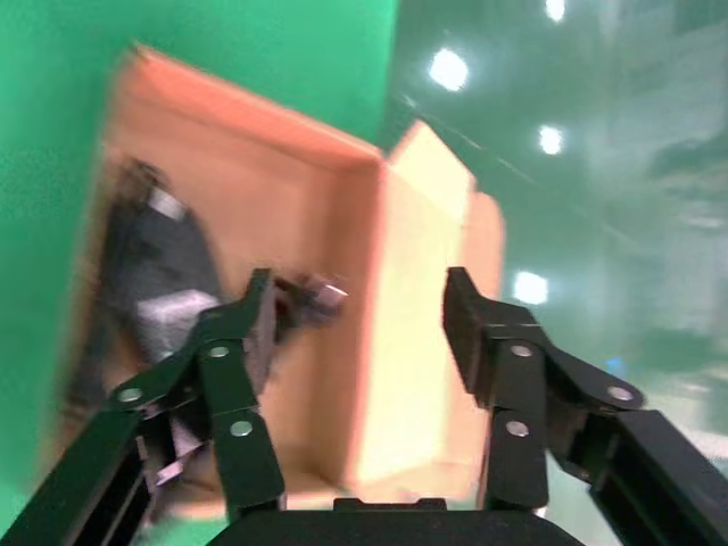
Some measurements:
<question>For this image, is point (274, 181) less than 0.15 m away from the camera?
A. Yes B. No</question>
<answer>B.</answer>
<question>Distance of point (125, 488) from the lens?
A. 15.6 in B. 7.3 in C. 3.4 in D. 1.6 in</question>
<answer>C.</answer>
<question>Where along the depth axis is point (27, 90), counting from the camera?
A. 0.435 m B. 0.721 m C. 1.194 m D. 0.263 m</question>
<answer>D.</answer>
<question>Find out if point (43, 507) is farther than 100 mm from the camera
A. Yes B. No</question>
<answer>B.</answer>
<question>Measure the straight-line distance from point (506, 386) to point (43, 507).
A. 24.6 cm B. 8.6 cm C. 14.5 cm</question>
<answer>B.</answer>
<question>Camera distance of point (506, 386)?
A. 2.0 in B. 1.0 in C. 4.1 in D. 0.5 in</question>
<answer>C.</answer>
